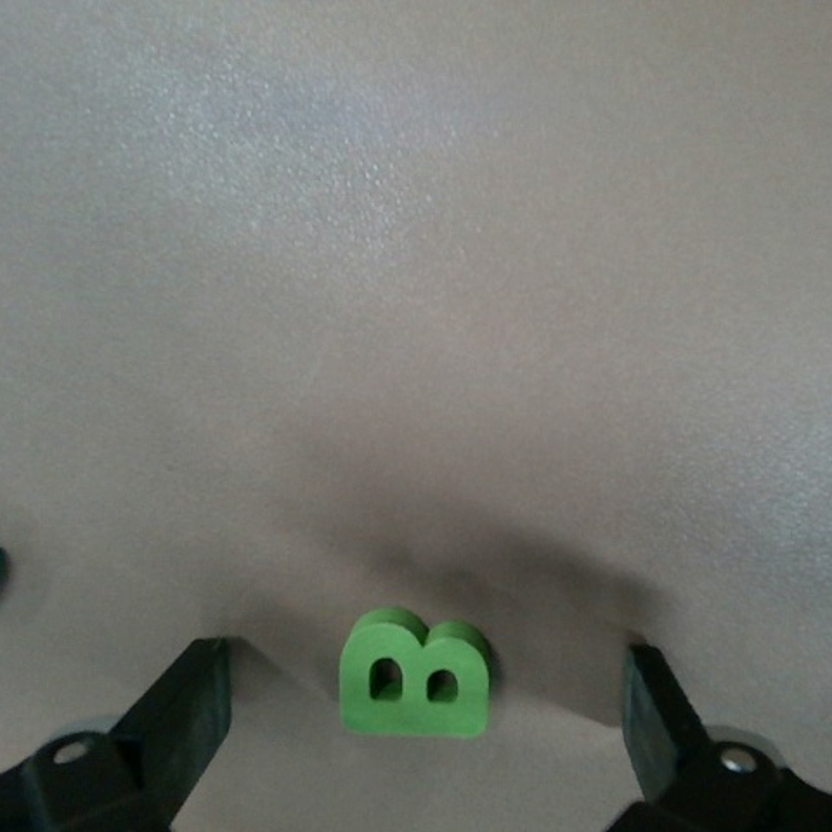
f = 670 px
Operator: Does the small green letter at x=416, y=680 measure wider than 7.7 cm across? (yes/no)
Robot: no
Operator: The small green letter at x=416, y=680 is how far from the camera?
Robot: I'd estimate 5.4 in.
